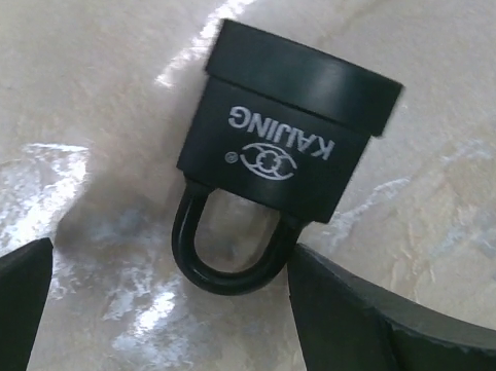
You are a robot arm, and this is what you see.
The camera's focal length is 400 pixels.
Only counting the approach direction, the black padlock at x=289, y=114 is forward of the fingertip plane by 10 mm.
To center on the black padlock, the arm must translate right.
